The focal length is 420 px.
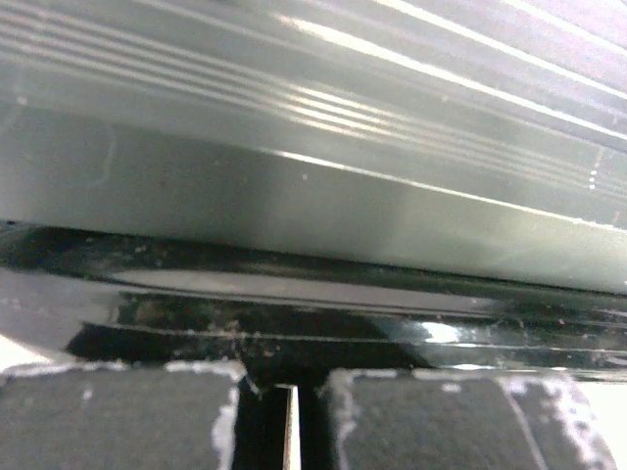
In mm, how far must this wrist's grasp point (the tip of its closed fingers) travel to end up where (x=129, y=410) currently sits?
118

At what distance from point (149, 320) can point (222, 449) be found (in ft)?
0.061

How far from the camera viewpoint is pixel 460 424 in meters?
0.031

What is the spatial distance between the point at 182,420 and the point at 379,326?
0.100 ft

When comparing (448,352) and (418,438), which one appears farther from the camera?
(448,352)

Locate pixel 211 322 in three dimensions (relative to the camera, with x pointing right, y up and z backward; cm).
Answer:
(-1.1, -1.0, -4.7)

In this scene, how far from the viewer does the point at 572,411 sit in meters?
0.032

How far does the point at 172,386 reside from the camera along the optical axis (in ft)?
0.107

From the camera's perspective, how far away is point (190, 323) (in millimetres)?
46

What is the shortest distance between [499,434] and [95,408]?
0.030m

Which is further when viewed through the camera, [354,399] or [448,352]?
[448,352]

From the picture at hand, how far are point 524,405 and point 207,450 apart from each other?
0.024 m

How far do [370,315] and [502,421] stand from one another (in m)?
0.024

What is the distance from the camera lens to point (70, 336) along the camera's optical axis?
4.3cm

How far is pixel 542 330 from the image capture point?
0.068 meters

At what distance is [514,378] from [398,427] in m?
0.010

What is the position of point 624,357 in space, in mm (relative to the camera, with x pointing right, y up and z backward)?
(54, -21, -74)

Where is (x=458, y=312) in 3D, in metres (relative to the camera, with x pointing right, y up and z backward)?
(0.020, -0.011, -0.061)

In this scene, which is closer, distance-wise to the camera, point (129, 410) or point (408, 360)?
point (129, 410)

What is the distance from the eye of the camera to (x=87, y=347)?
4.4 cm

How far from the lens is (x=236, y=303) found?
4.8 centimetres

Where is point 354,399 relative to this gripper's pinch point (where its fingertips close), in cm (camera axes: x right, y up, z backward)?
(0.9, 0.7, 11.7)

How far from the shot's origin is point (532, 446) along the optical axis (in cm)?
3.1
